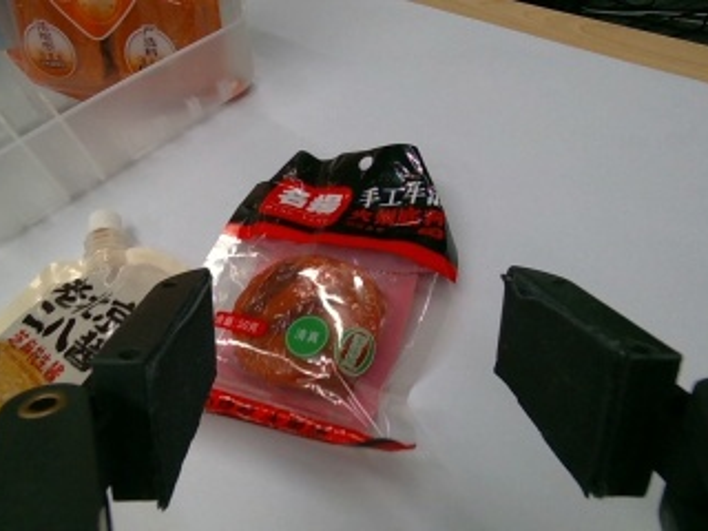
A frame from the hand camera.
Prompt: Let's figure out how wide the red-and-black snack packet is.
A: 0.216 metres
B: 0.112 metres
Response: B

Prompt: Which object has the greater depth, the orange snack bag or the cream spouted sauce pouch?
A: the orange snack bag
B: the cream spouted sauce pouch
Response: A

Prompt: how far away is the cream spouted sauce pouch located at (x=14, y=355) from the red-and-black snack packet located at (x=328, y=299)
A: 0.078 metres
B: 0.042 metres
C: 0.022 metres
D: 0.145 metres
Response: D

